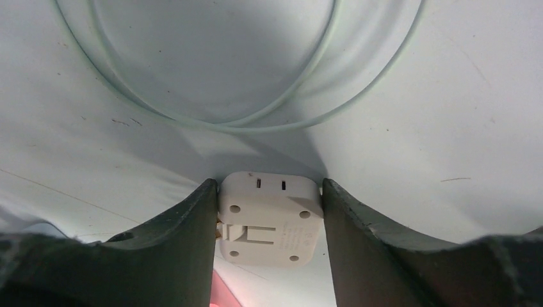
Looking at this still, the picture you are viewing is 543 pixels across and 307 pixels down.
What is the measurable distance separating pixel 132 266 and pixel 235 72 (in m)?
0.083

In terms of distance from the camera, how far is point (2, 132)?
0.132 m

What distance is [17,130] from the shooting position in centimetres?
13.1

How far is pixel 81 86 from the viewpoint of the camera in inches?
4.64

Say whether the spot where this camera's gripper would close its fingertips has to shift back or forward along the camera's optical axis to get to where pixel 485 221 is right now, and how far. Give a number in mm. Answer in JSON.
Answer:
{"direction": "forward", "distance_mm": 19}

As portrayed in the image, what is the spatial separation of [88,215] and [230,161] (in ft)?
0.333

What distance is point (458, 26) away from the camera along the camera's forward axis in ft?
0.335

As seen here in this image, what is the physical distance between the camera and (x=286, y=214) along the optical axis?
0.141 metres

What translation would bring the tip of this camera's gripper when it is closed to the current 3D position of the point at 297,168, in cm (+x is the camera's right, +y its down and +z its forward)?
(1.3, -1.0, -0.6)

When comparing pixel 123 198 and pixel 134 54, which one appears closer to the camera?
pixel 134 54

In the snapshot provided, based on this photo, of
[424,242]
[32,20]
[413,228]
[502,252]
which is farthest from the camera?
[413,228]

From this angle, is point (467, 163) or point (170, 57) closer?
point (170, 57)

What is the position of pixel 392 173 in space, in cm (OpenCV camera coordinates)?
(6.3, 1.0, 14.5)

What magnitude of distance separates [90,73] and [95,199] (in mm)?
80

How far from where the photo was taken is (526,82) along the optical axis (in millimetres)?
115

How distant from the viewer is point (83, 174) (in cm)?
14.8

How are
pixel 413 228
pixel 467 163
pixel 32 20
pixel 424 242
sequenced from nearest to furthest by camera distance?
pixel 424 242 → pixel 32 20 → pixel 467 163 → pixel 413 228

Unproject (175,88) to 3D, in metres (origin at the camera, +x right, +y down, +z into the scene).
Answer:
(-0.042, -0.028, 0.118)

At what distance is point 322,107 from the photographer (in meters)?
0.123

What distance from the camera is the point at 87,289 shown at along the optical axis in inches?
1.78

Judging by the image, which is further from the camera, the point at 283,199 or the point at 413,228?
the point at 413,228

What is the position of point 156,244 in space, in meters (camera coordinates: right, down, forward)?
(-0.028, 0.022, 0.066)

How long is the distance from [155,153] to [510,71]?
0.163m

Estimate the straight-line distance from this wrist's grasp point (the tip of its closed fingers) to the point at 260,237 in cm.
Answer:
2.9

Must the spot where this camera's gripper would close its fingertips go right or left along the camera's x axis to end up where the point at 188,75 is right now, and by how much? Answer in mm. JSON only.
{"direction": "left", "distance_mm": 35}

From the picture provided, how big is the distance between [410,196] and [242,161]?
0.097m

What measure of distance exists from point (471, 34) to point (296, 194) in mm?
97
